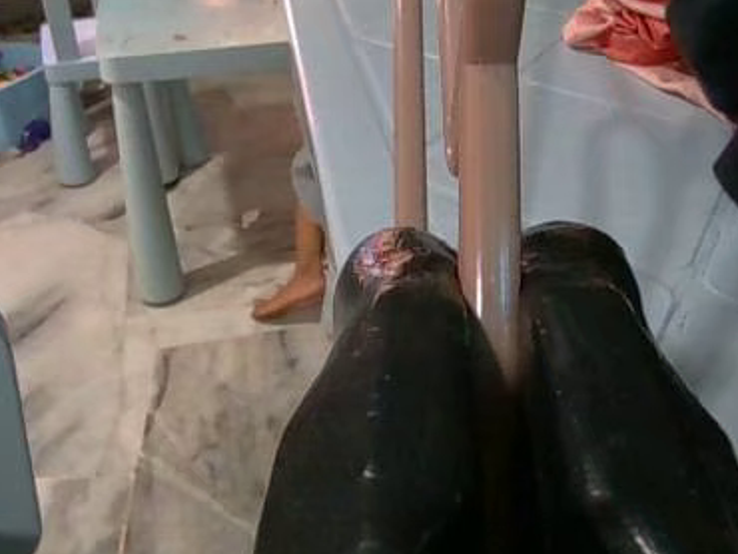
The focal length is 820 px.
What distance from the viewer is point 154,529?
1.08 m

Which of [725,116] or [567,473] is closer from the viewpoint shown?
[567,473]

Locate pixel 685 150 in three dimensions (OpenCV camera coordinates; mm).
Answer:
(118, -47, 292)

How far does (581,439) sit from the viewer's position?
0.06m

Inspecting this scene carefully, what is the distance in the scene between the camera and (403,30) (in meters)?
0.17

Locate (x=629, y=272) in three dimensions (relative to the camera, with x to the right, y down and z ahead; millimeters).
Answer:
(28, -1, 85)

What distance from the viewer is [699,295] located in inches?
8.70

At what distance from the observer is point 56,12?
5.170 feet

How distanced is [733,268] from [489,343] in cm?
18.0

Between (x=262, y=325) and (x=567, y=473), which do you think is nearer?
(x=567, y=473)

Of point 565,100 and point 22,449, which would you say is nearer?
point 565,100

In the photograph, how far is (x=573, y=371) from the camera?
6.8 centimetres

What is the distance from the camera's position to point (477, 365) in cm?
7.6

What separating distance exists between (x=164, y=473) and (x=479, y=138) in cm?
113.6

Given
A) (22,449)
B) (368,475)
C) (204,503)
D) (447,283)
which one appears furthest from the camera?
(204,503)

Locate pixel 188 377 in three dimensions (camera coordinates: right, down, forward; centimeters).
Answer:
(-27.7, 15.3, 128.7)

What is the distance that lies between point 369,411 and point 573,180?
0.755 ft

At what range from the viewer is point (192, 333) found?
1.37 m

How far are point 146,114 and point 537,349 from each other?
128.1 cm

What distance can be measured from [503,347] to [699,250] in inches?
7.20

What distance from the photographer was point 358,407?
0.07 metres

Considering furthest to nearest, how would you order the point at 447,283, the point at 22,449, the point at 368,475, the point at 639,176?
the point at 22,449, the point at 639,176, the point at 447,283, the point at 368,475
